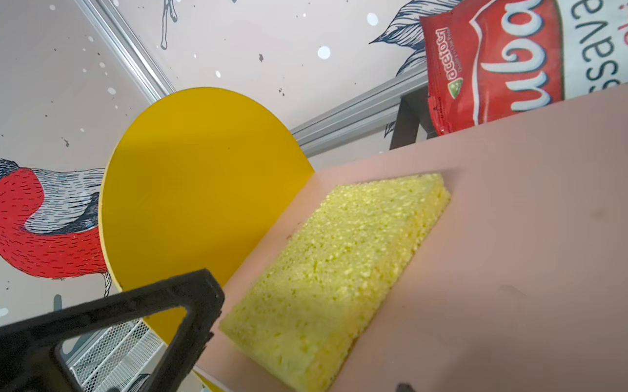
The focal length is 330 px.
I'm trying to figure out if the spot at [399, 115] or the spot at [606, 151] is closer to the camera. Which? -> Going with the spot at [606, 151].
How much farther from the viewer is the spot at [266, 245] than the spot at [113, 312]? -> Depth difference is 15.9 centimetres.
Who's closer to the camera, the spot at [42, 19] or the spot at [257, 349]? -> The spot at [257, 349].
